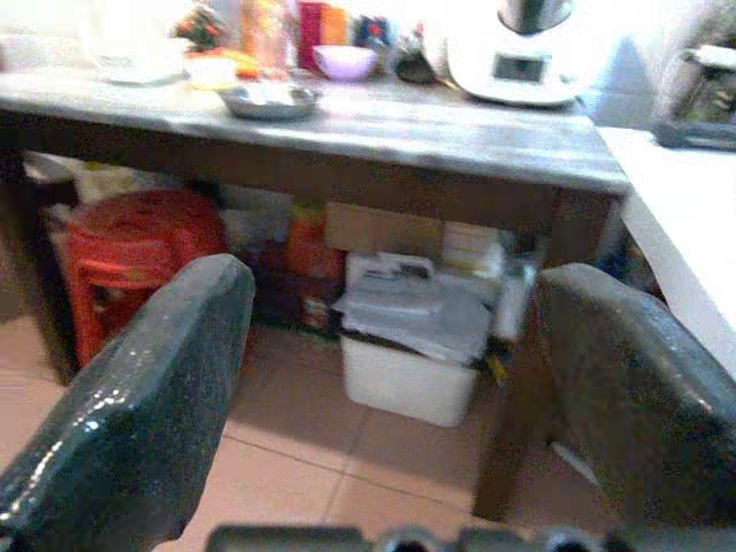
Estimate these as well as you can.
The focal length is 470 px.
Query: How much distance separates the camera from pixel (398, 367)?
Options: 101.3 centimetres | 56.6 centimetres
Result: 101.3 centimetres
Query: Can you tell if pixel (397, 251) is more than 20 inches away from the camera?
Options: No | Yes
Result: Yes
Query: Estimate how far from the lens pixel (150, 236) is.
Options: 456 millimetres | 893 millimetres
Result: 893 millimetres
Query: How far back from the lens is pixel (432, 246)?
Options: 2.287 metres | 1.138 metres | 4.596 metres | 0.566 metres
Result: 1.138 metres
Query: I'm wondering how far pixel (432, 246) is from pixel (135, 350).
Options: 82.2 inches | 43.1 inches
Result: 43.1 inches
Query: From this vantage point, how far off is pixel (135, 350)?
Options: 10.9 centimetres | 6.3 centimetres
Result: 6.3 centimetres
